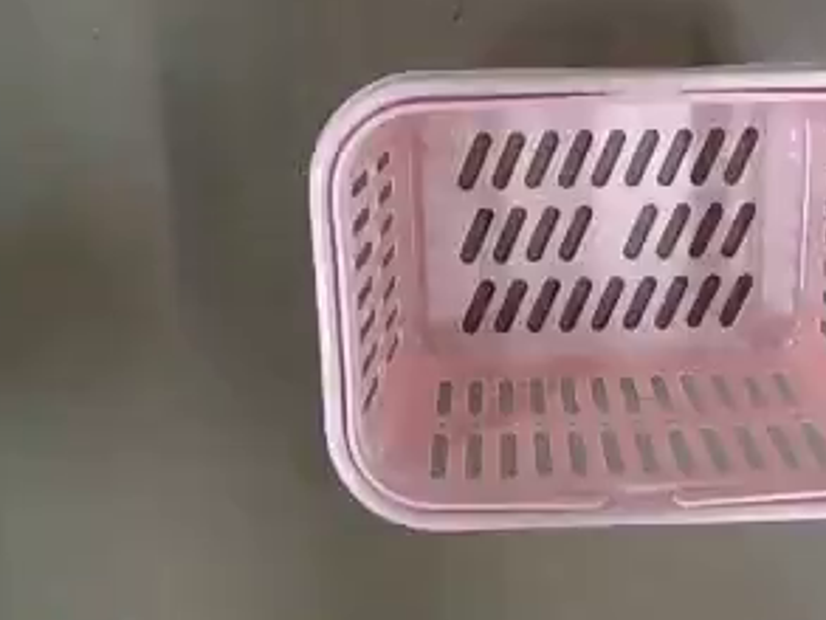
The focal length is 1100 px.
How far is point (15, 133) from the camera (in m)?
0.589
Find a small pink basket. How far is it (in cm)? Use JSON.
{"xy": [621, 294], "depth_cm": 61.8}
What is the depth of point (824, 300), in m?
0.598
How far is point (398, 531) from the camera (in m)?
0.652
